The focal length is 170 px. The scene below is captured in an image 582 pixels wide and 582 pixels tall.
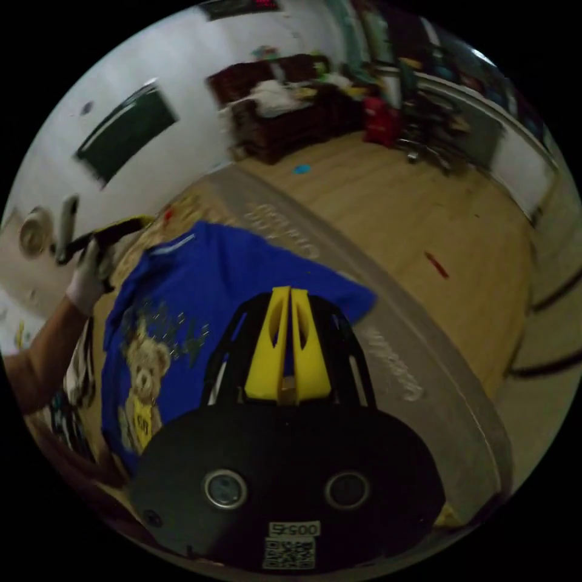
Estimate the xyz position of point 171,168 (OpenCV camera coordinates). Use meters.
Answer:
(-1.472, -1.591, 1.459)

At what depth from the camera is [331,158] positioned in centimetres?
126.6

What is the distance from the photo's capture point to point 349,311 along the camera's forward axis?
0.849ft

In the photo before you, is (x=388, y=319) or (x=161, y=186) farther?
(x=161, y=186)

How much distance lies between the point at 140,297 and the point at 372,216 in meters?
1.207

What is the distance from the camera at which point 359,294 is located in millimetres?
264

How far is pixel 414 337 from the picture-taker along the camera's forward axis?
8.49 inches

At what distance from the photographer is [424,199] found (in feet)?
2.865

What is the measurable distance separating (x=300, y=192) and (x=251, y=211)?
93.2 cm

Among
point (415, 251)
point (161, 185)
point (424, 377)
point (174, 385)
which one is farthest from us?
point (161, 185)

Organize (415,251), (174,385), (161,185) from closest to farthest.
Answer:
1. (174,385)
2. (415,251)
3. (161,185)

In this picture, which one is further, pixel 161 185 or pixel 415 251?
pixel 161 185

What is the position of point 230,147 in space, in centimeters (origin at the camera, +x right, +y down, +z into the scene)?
(-75.2, -190.5, 161.4)

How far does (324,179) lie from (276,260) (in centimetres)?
123.6

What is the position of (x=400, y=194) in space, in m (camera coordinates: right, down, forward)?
(0.790, -0.723, 0.937)

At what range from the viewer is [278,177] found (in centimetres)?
130.4

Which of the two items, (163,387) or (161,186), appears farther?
(161,186)

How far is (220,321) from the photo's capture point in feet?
1.000

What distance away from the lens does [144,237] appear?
54.8cm

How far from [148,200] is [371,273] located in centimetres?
265.0

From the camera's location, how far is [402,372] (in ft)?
0.667

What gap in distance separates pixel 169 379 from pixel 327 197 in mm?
1280

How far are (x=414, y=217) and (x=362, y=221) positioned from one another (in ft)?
1.196
